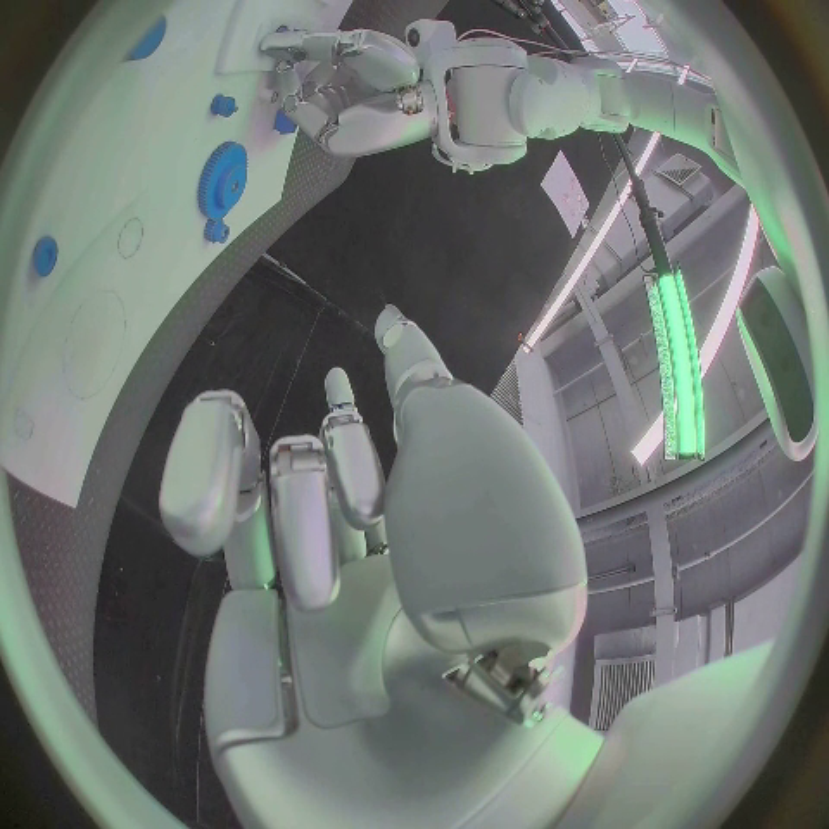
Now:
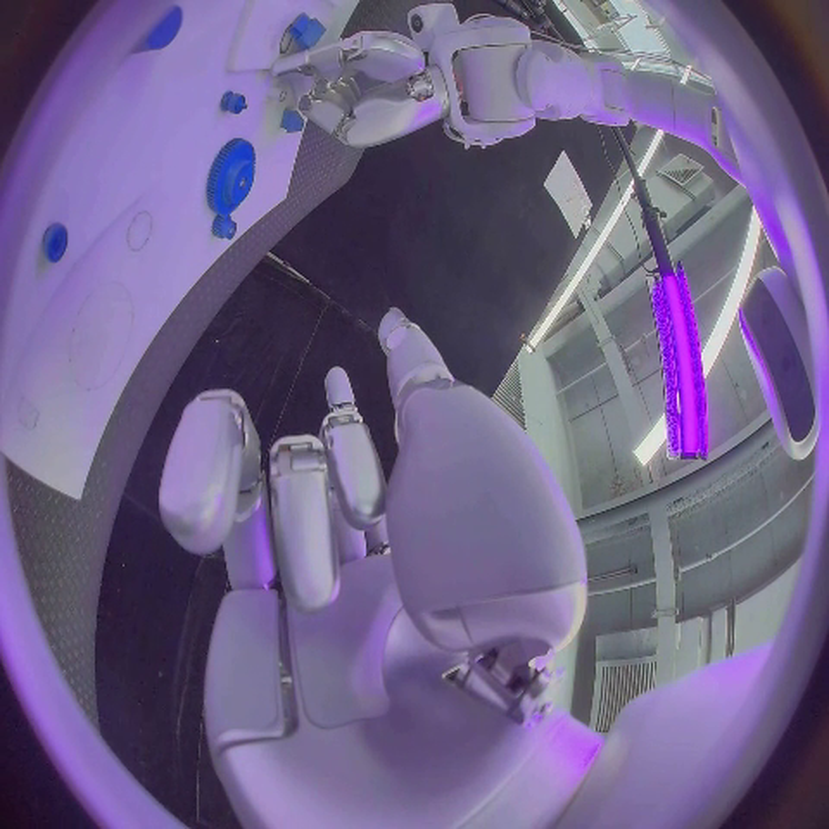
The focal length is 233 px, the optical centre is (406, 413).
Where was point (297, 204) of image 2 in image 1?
[292, 206]
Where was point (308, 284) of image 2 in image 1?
[304, 285]
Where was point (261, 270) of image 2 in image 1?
[257, 271]
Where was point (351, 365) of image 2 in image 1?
[349, 365]
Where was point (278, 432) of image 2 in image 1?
[277, 432]
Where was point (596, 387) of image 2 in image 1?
[594, 387]
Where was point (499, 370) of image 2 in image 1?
[497, 369]
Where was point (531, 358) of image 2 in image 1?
[528, 357]
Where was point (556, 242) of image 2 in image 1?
[554, 242]
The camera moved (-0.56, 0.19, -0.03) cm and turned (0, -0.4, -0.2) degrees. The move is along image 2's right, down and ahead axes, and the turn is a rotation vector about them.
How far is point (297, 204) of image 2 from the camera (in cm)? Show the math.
Match in image 1: (292, 206)
Lens distortion: too large to triangulate
Estimated depth ~ 33.0 cm
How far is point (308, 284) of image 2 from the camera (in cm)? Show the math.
Match in image 1: (304, 285)
Lens distortion: too large to triangulate
Estimated depth ~ 82.9 cm
